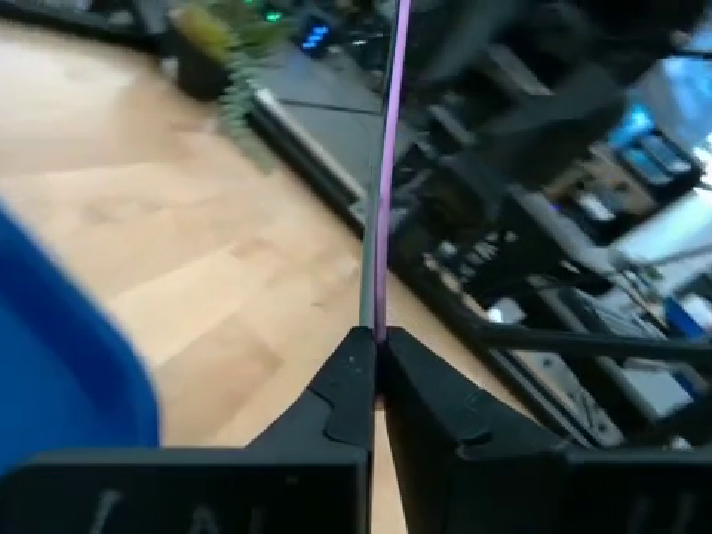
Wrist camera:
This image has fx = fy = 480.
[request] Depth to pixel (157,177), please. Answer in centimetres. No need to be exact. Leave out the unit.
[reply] 37
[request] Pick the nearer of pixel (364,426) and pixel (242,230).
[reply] pixel (364,426)
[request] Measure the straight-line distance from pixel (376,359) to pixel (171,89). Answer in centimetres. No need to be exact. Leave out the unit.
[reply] 50
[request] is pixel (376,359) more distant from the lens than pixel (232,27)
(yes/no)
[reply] no
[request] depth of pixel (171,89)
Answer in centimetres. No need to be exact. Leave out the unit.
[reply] 50
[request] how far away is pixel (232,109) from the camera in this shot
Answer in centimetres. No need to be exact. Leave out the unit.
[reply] 53
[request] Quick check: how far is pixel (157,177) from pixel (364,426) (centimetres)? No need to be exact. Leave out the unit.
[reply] 36
